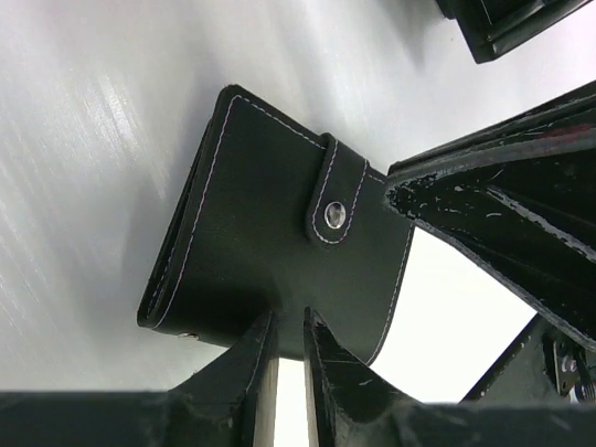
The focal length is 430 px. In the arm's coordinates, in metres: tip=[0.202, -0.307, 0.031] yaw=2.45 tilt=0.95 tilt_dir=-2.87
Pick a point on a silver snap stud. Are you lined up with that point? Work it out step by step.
Silver snap stud: at (333, 215)
Going straight down, the gripper lands at: (258, 310)
Gap right in the image ≈ 0.020 m
Gap up in the image ≈ 0.036 m
Image right, in the arm's axes = (cos(yaw), sin(yaw)) = (cos(2.45), sin(2.45)) = (-0.770, 0.638)
Image up, in the arm's axes = (-sin(yaw), cos(yaw)) = (-0.638, -0.770)
Move = gap right × image right + gap up × image up = 0.020 × (-0.770, 0.638) + 0.036 × (-0.638, -0.770) = (-0.038, -0.015) m
New position = tip + move = (0.202, -0.307) + (-0.038, -0.015) = (0.164, -0.322) m
Length of the move = √((-0.038)² + (-0.015)²) = 0.041 m
Lined up (within 0.02 m)? 0.041 ≥ 0.02, so no
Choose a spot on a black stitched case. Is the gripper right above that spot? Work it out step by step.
Black stitched case: at (251, 247)
Going straight down, the gripper lands at: (258, 310)
Gap right in the image ≈ -0.013 m
Gap up in the image ≈ 0.025 m
Image right, in the arm's axes = (cos(yaw), sin(yaw)) = (cos(2.45), sin(2.45)) = (-0.770, 0.638)
Image up, in the arm's axes = (-sin(yaw), cos(yaw)) = (-0.638, -0.770)
Move = gap right × image right + gap up × image up = -0.013 × (-0.770, 0.638) + 0.025 × (-0.638, -0.770) = (-0.006, -0.028) m
New position = tip + move = (0.202, -0.307) + (-0.006, -0.028) = (0.196, -0.335) m
Length of the move = √((-0.006)² + (-0.028)²) = 0.029 m
Lined up (within 0.02 m)? 0.029 ≥ 0.02, so no
